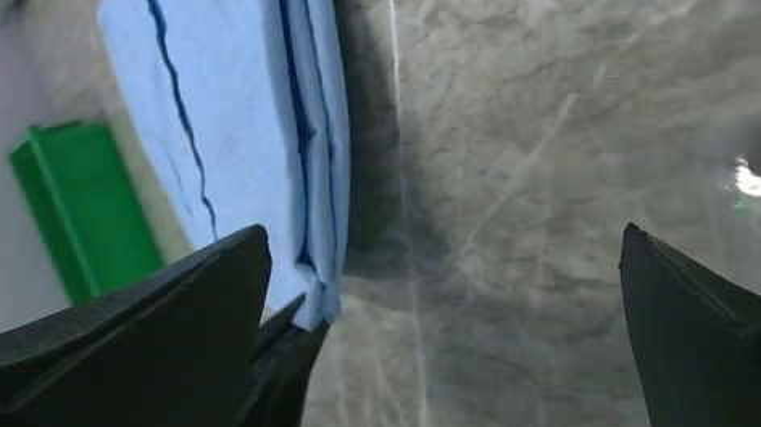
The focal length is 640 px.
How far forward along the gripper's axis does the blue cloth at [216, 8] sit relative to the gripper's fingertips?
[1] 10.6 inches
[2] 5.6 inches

2

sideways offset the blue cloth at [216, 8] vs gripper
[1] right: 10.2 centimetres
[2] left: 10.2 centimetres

2

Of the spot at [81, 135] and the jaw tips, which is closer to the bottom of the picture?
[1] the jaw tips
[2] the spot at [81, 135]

1

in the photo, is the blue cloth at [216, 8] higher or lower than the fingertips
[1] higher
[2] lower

1

